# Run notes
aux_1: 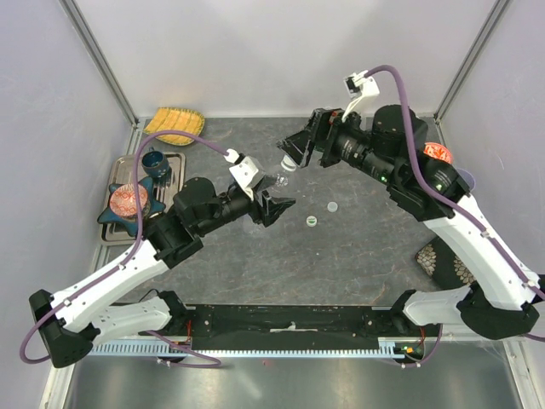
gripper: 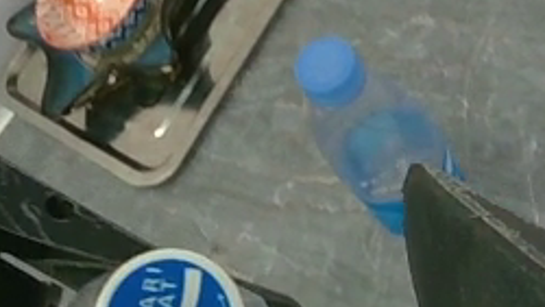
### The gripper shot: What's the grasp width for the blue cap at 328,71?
approximately 3.2 cm

